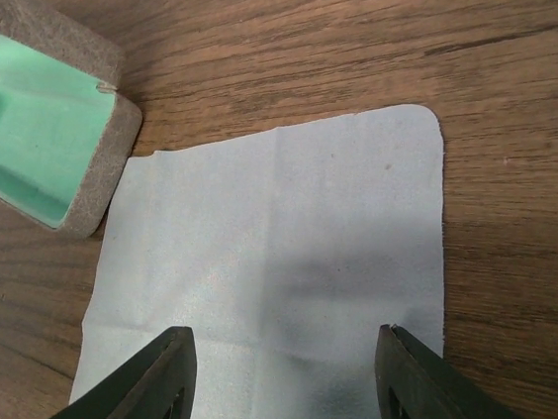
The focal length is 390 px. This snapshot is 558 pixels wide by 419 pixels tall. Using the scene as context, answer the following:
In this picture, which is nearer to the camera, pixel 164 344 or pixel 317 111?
pixel 164 344

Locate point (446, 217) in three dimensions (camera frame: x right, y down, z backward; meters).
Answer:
(0.044, 0.002, -0.100)

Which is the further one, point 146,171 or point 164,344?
point 146,171

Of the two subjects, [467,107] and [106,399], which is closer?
[106,399]

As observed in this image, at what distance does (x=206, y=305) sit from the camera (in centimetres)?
13.3

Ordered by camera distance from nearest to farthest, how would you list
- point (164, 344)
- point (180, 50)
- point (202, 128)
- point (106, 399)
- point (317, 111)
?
point (106, 399) → point (164, 344) → point (317, 111) → point (202, 128) → point (180, 50)

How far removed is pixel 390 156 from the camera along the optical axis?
0.370ft

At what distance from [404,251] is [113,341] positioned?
11.7 centimetres

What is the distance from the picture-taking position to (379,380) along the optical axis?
9.5 cm

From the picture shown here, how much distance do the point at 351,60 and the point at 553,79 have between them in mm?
58

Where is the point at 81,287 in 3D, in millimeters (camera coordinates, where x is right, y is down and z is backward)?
(-88, 35, -170)

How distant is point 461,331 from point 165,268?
4.07 inches

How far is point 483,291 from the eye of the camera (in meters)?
0.092

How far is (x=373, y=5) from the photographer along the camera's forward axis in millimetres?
130

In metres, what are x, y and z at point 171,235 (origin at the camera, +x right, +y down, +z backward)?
(-0.042, 0.010, -0.150)

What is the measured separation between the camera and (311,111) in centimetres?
13.1

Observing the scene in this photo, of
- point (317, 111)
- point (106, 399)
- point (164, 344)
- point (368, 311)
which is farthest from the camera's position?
point (317, 111)

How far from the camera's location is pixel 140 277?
15.3 centimetres

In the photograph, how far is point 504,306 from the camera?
8.9 centimetres

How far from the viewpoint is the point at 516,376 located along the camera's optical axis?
8.4 centimetres

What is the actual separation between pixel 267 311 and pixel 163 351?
4.5cm

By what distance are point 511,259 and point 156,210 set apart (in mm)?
126
